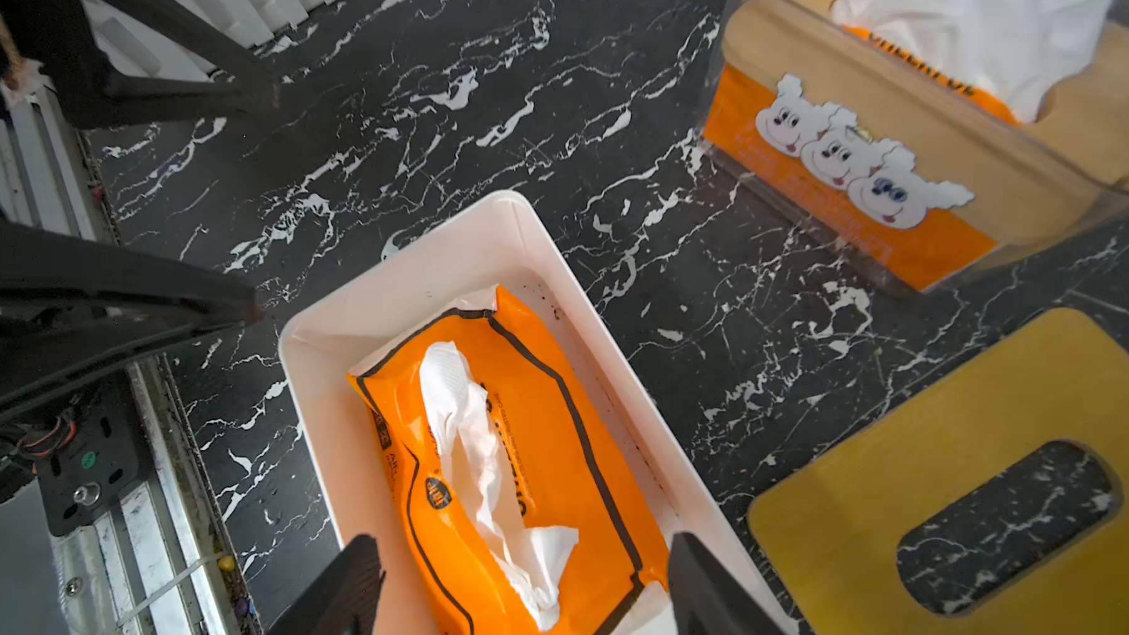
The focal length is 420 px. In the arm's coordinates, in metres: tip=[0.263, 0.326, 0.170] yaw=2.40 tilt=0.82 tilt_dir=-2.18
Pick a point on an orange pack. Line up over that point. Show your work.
Orange pack: pixel (573, 482)
Where the gripper would land: (552, 525)
Offset right in the image ≈ 0.008 m
Offset up in the image ≈ 0.014 m
Image right, in the arm's axes = (cos(yaw), sin(yaw)) = (cos(2.40), sin(2.40)) = (-0.737, 0.675)
Image up, in the arm's axes = (-sin(yaw), cos(yaw)) = (-0.675, -0.737)
Move = offset right * image right + offset up * image up = 0.008 * (-0.737, 0.675) + 0.014 * (-0.675, -0.737) = (-0.015, -0.005) m
Goal = tip + move = (0.263, 0.326) + (-0.015, -0.005) = (0.248, 0.321) m
Length of the move = sqrt((-0.015)^2 + (-0.005)^2) = 0.016 m
Lined up before the move (within 0.02 m)? 0.016 < 0.02, so yes
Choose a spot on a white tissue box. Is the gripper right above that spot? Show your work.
White tissue box: pixel (340, 325)
Where the gripper would land: (552, 525)
Offset right in the image ≈ -0.107 m
Offset up in the image ≈ 0.081 m
Image right, in the arm's axes = (cos(yaw), sin(yaw)) = (cos(2.40), sin(2.40)) = (-0.737, 0.675)
Image up, in the arm's axes = (-sin(yaw), cos(yaw)) = (-0.675, -0.737)
Move = offset right * image right + offset up * image up = -0.107 * (-0.737, 0.675) + 0.081 * (-0.675, -0.737) = (0.024, -0.132) m
Goal = tip + move = (0.263, 0.326) + (0.024, -0.132) = (0.287, 0.194) m
Length of the move = sqrt(0.024^2 + (-0.132)^2) = 0.134 m
Lined up (within 0.02 m)? 0.134 >= 0.02, so no
